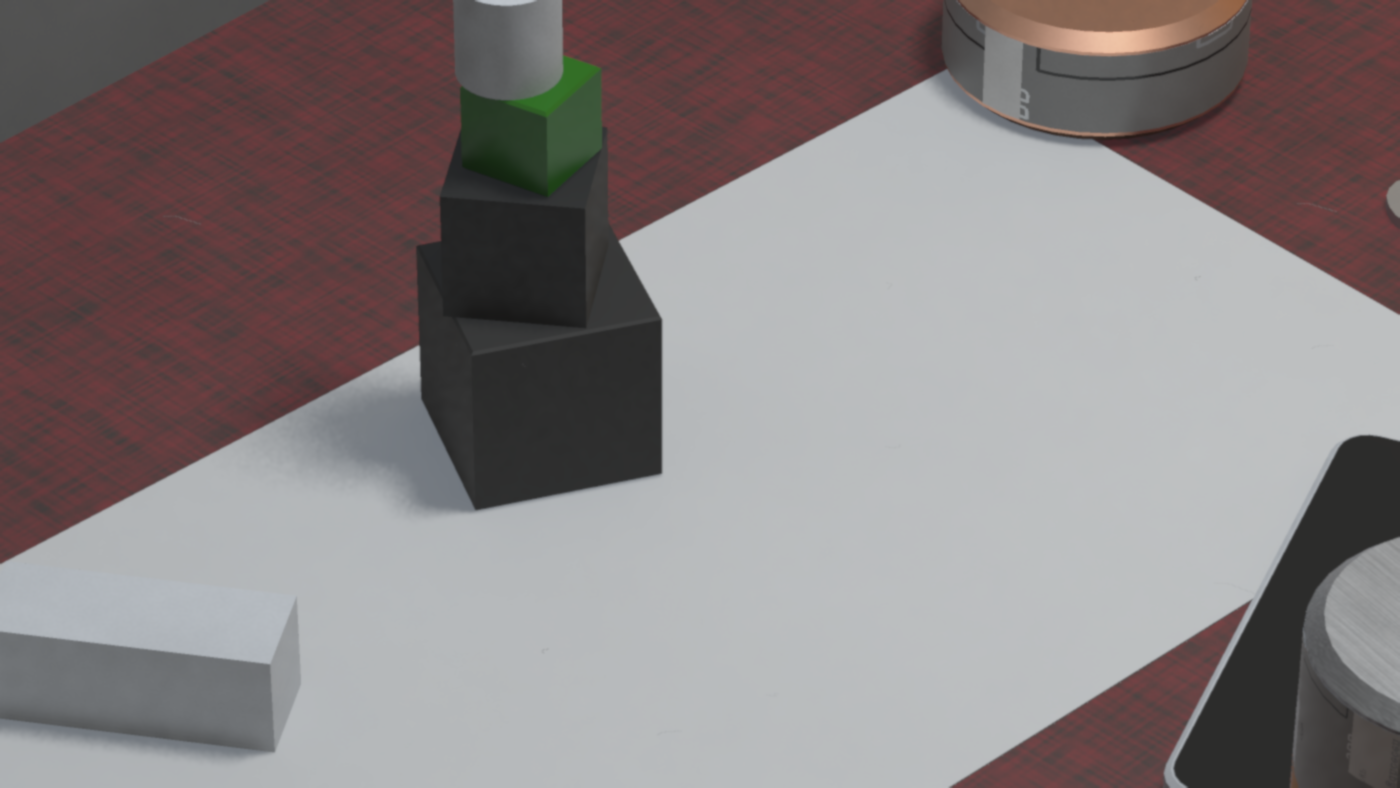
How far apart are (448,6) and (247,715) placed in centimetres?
32.8

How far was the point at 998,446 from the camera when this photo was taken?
1435 millimetres

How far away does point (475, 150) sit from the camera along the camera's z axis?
1377 millimetres

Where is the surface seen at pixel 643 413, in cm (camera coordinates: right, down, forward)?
(-1.4, 0.5, 141.1)

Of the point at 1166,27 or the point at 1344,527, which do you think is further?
the point at 1166,27

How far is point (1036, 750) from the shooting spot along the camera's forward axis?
4.395 feet

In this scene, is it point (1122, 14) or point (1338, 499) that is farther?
point (1122, 14)

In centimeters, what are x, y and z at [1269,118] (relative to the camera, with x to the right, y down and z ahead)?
(15.7, -7.6, 155.6)

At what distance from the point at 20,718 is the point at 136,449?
0.110 m

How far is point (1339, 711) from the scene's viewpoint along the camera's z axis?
119.2 centimetres

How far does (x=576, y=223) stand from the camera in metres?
1.373

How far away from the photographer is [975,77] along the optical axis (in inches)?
61.04

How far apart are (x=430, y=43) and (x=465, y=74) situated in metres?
0.223

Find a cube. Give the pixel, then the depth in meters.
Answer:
(535, 131), 1.363 meters

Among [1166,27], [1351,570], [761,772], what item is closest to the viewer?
[1351,570]

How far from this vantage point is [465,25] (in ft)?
4.447

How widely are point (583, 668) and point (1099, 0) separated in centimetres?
28.2

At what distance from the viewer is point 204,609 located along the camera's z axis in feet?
4.388
